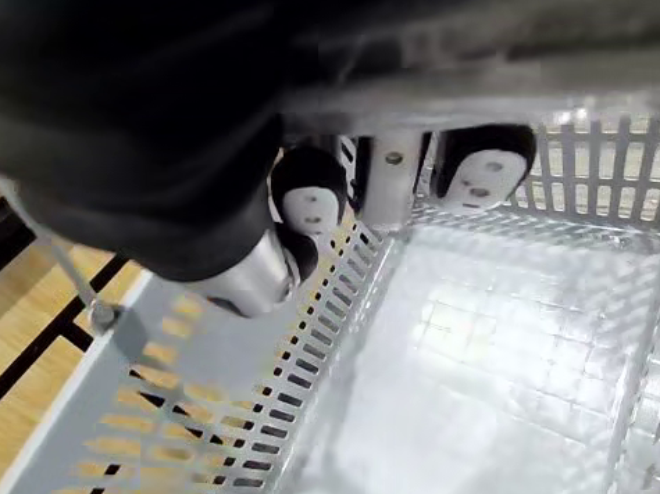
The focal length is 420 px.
Camera-to-spot at 600,194 range? Give it in cm.
Roughly 29.8 centimetres.
Could you check which is nearer to the camera, the spot at 257,447 or the spot at 642,335?
It's the spot at 642,335.
Which has the lower depth value, the spot at 177,354 or the spot at 382,336?
The spot at 177,354 is in front.
distance from camera to the spot at 338,405? Give it in cm.
That's 34.7 centimetres.
Tell me the distance from the viewpoint to the spot at 395,333. Give it in cm.
About 36.2 centimetres.
For the log: distance between the spot at 257,447 and the spot at 338,405? Give it in cm.
Just about 7.2 centimetres.
